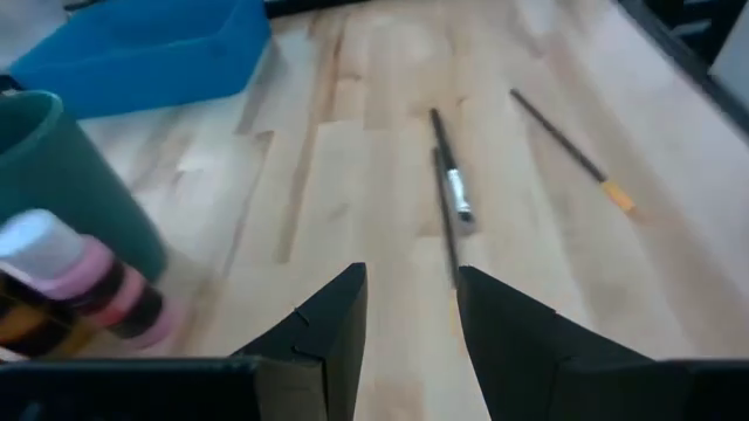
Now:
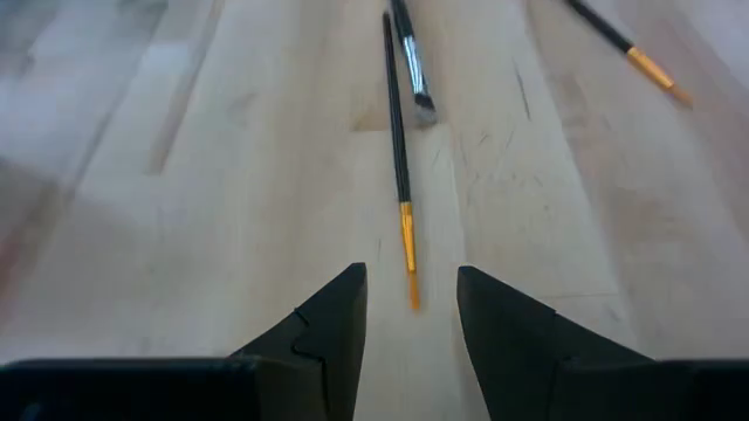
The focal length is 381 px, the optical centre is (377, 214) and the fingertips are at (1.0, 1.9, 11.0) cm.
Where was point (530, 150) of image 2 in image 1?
[538, 253]
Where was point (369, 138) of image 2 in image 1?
[427, 242]
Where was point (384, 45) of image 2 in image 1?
[434, 172]
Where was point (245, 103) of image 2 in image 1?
[340, 213]
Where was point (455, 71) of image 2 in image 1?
[486, 194]
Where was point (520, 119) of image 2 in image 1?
[530, 231]
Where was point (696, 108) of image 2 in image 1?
[650, 224]
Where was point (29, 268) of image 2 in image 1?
[204, 332]
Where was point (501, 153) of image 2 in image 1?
[519, 256]
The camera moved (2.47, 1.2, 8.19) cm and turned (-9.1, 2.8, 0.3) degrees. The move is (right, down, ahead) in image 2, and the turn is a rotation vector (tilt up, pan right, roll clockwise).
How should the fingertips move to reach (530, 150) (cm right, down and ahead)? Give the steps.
Same point in image 1: (538, 253)
Lens distortion: small
Corrected for the turn = (538, 253) rotated by (9.1, -2.8, -0.3) degrees = (516, 191)
Shift in y = 191 - 150 = 41 px
Pixels from centre = 191 - 214 = -23 px
Depth = (focal length * move down - pixels from centre * move ahead) / shift = (381 * 1.2 - (-23) * 8.19) / 41 = (457.2 - (-188.37)) / 41 = 645.57 / 41 = 15.7 cm
Right of the camera = (x - centre x) * depth / focal length = (530 - 377) * 15.7 / 381 = 6.3 cm
Down from the camera = (y - centre y) * depth / focal length = (150 - 214) * 15.7 / 381 = -2.6 cm
Offset = (right, down, depth) - fingertips = (6.3, -2.6, 15.7) - (1.0, 1.9, 11.0) = (5.3, -4.5, 4.7) cm
Between the fingers? no
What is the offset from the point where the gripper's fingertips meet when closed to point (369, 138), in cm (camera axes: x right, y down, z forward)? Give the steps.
Same point in image 1: (427, 242)
Lens distortion: small
Corrected for the turn = (427, 242) rotated by (9.1, -2.8, -0.3) degrees = (408, 181)
Shift in y = 181 - 138 = 43 px
Pixels from centre = 181 - 214 = -33 px
Depth = (focal length * move down - pixels from centre * move ahead) / shift = (381 * 1.2 - (-33) * 8.19) / 43 = (457.2 - (-270.27)) / 43 = 727.47 / 43 = 16.9 cm
Right of the camera = (x - centre x) * depth / focal length = (369 - 377) * 16.9 / 381 = -0.4 cm
Down from the camera = (y - centre y) * depth / focal length = (138 - 214) * 16.9 / 381 = -3.4 cm
Offset = (right, down, depth) - fingertips = (-0.4, -3.4, 16.9) - (1.0, 1.9, 11.0) = (-1.4, -5.3, 5.9) cm
Between the fingers? no
